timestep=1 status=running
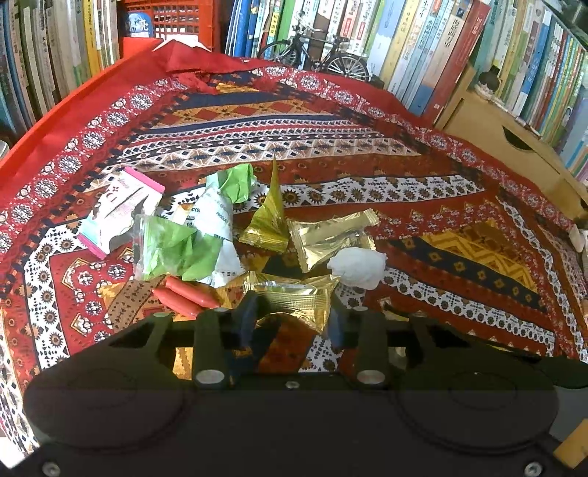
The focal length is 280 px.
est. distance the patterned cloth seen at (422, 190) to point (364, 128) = 11 cm
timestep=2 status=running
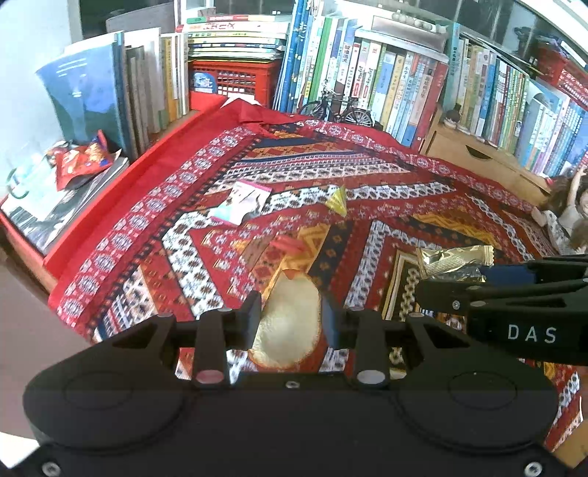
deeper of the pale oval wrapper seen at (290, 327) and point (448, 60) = point (448, 60)
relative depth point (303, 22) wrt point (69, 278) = 17 cm
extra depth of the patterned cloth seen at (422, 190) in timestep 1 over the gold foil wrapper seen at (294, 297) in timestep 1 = 15 cm
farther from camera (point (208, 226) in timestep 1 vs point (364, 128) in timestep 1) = point (364, 128) in timestep 1
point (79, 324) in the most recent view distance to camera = 25 cm
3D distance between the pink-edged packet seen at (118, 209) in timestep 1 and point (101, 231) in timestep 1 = 2 cm
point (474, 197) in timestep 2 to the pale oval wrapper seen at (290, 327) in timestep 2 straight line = 56 cm
